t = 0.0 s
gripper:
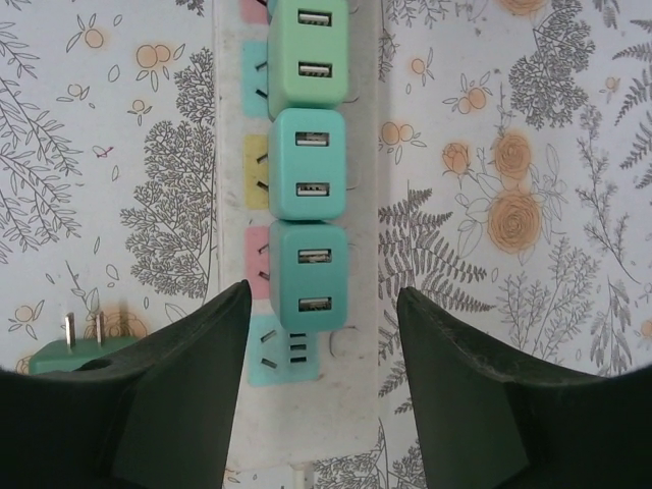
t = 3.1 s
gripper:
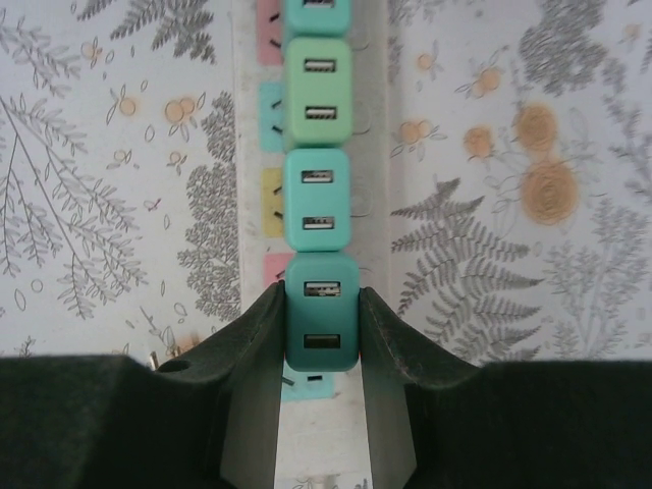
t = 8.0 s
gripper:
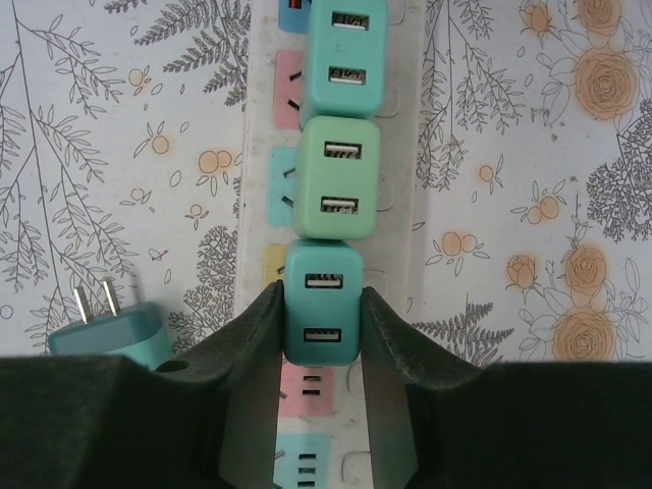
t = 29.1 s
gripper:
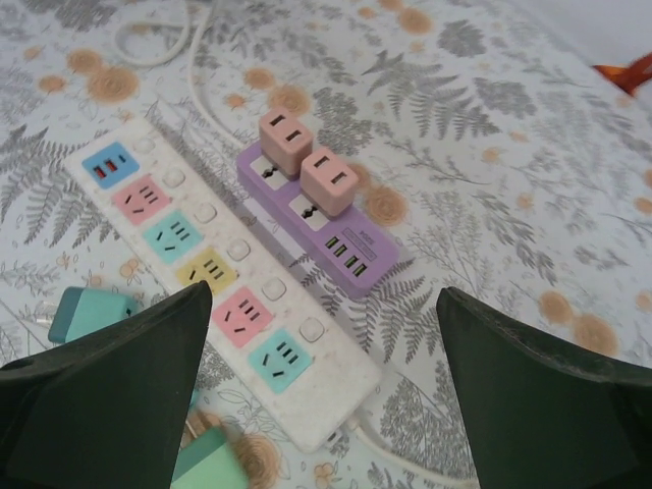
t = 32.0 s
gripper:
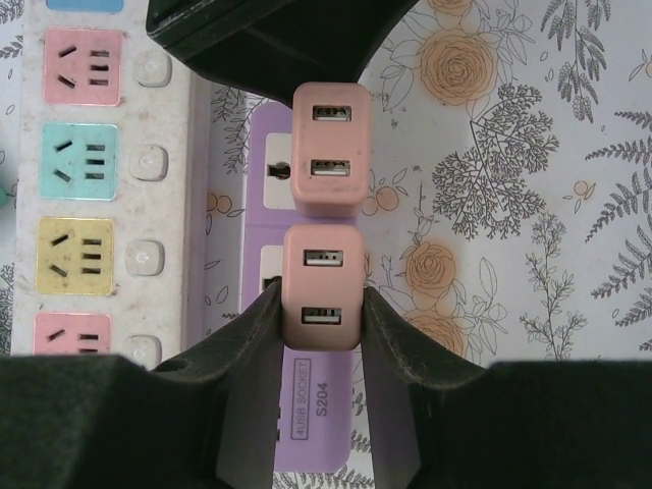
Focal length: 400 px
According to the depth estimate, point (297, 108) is 5in from the camera.
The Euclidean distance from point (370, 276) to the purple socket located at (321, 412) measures 3in.
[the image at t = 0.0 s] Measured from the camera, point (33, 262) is 8in away.
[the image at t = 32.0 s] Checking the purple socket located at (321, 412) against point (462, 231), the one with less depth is the purple socket located at (321, 412).
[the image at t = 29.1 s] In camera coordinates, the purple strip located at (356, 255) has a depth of 13in.
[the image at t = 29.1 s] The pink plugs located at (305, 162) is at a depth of 12in.
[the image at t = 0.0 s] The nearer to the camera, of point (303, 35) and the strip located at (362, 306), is point (303, 35).
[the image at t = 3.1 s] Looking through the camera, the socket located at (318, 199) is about 6in away.
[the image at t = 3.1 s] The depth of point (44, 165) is 8in.
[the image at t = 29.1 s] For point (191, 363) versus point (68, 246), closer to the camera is point (191, 363).
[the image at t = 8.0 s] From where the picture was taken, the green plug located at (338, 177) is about 5in away.
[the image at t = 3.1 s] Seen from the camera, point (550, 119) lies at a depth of 10in.
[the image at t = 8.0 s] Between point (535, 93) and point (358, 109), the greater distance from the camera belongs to point (535, 93).
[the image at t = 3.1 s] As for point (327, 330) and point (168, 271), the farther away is point (168, 271).
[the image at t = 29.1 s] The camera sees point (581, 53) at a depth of 20in.
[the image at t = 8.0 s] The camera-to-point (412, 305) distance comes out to 8in.
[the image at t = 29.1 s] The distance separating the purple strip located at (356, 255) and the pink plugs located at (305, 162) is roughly 3in.
